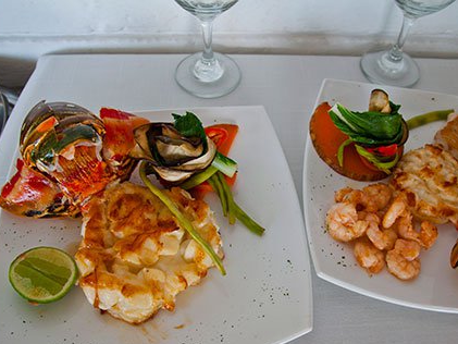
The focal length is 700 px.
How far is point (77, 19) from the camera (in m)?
0.749
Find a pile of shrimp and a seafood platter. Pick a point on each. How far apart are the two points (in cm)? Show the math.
Pile of shrimp: at (380, 230), depth ≈ 62.2 cm
Seafood platter: at (145, 243), depth ≈ 56.7 cm
Offset in the image plane ≈ 19.9 cm
Depth offset = 62.2 - 56.7 = 5.5 cm
Total distance = √(offset in the image plane² + depth offset²) = √(19.9² + 5.5²) = 20.6 cm
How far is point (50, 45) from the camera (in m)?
0.765
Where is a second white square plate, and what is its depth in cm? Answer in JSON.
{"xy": [434, 262], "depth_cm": 62.3}
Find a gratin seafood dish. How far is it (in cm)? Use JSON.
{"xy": [199, 308], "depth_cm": 57.1}
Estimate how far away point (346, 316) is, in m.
0.620
